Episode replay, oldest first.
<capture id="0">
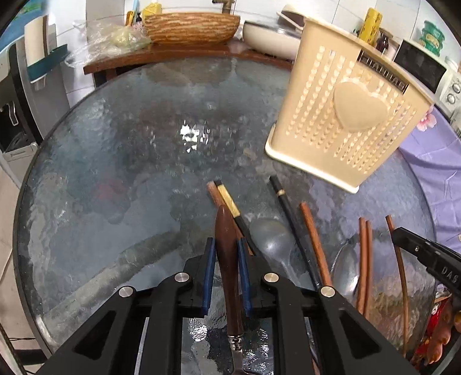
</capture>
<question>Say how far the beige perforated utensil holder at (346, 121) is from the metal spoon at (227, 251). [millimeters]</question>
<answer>about 153 mm</answer>
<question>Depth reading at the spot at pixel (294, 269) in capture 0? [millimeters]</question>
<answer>about 135 mm</answer>
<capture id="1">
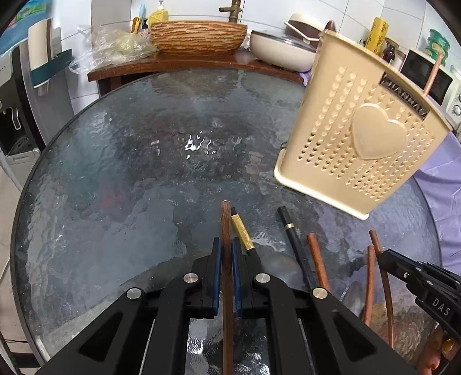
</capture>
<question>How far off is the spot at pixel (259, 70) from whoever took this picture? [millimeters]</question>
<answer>about 534 mm</answer>
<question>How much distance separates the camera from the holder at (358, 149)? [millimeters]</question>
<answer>about 129 mm</answer>
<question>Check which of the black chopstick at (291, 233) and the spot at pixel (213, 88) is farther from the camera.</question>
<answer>the spot at pixel (213, 88)</answer>
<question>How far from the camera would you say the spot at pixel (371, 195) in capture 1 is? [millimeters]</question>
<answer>about 156 mm</answer>
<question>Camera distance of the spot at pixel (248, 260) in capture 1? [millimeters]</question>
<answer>about 90 mm</answer>
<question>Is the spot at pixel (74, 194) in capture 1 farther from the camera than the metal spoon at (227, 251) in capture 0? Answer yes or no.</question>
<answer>yes</answer>
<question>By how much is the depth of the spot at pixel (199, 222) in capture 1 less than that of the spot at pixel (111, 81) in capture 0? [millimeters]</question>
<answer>148 mm</answer>
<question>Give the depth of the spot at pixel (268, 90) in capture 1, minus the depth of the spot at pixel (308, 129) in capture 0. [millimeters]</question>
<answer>223 mm</answer>
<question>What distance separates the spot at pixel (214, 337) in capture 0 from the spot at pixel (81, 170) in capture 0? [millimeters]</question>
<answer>about 210 mm</answer>
